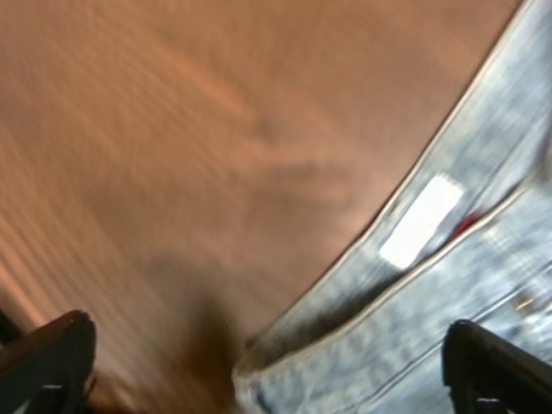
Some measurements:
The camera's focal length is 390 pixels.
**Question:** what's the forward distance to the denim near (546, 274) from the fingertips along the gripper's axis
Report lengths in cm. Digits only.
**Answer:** 9.8

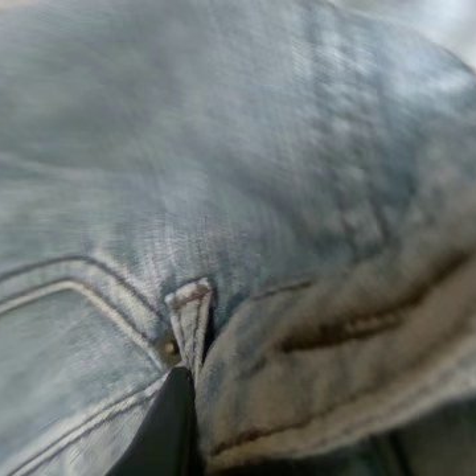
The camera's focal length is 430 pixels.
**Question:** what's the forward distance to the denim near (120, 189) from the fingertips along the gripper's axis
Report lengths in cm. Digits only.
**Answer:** 6.1

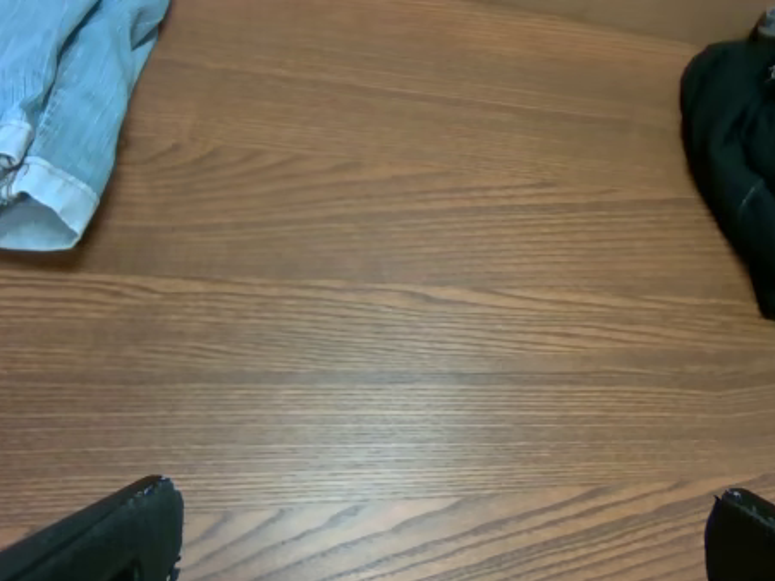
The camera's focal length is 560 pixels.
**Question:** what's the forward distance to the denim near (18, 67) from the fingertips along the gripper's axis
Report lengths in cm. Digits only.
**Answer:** 31.3

